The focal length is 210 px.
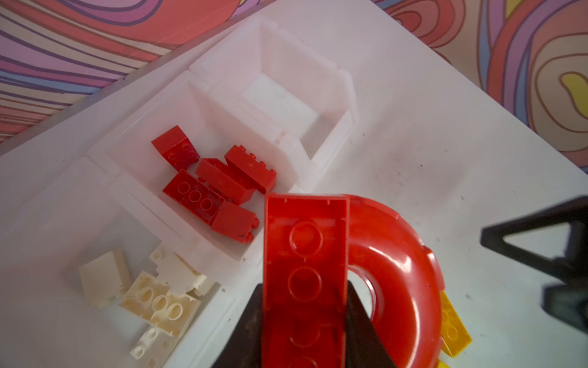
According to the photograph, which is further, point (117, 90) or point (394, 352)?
point (117, 90)

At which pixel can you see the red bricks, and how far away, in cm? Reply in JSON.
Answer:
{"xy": [219, 181], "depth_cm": 23.1}

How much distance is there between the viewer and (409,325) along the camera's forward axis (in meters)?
0.085

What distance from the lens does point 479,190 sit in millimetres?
315

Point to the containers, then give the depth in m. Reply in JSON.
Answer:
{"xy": [345, 92], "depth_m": 0.264}

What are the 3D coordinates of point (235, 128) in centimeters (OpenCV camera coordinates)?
(-6.8, -5.6, 23.3)

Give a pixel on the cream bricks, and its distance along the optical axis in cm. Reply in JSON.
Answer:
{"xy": [152, 296], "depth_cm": 19.9}

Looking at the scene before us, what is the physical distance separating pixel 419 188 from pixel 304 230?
0.290 m

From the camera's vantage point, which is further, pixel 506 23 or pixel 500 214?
pixel 506 23

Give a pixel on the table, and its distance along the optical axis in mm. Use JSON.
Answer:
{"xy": [429, 143], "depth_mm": 331}

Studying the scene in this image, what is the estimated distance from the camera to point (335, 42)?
0.377 metres

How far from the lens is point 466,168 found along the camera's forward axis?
1.065ft

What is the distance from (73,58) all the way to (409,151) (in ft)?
1.586

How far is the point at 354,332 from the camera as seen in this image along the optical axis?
2.49 inches

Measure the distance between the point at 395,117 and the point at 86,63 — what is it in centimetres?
45.7

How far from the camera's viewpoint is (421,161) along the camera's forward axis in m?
0.318

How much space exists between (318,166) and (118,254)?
0.236 meters

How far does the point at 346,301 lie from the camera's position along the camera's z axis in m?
0.077

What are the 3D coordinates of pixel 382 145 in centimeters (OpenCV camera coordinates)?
(13.4, -5.0, 31.9)

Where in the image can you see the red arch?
(394,255)

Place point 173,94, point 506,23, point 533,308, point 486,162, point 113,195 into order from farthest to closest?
point 506,23, point 486,162, point 533,308, point 173,94, point 113,195

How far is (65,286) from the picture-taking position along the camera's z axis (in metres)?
0.214
